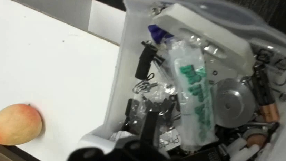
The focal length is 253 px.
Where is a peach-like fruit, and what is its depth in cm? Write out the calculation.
Pixel: (17, 125)
Edge pixels: (15, 104), (17, 145)
Size in the image = sqrt((17 - 15)^2 + (145 - 104)^2) = 41 px
Actual size ≈ 7.2 cm
Distance from the camera = focal length * actual size / size in the image = 253 * 7.2 / 41 = 44.4 cm
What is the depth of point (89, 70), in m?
0.414
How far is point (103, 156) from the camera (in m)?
0.108
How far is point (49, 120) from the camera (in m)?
0.478
